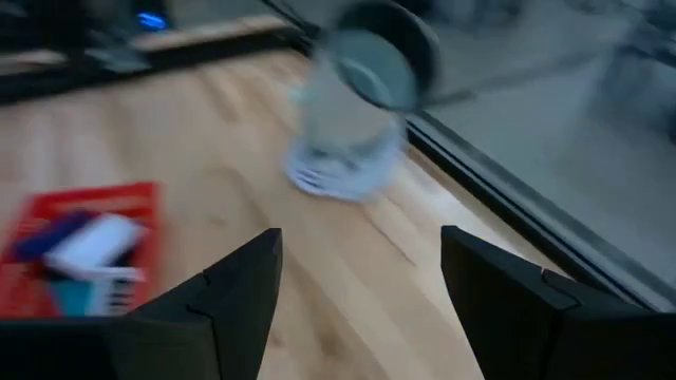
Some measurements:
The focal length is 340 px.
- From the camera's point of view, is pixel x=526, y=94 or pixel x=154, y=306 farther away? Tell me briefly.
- When pixel x=154, y=306 and pixel x=526, y=94 are compared by camera distance, the farther is pixel x=526, y=94.
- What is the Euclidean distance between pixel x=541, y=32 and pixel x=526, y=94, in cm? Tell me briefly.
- Pixel x=541, y=32 and pixel x=526, y=94 sit about 125.0cm from each other.
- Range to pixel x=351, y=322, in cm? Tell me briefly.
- Pixel x=351, y=322 appears at a camera distance of 29.7cm.
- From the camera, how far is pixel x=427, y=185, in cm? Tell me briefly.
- The camera is separated from pixel x=427, y=185 by 42.4cm.
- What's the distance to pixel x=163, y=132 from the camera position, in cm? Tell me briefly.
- From the lens, pixel x=163, y=132 is about 47.5cm away.
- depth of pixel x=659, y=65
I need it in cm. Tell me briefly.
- The camera is separated from pixel x=659, y=65 by 243.4cm.
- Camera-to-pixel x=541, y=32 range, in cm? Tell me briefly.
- Pixel x=541, y=32 lies at roughly 317.8cm from the camera.
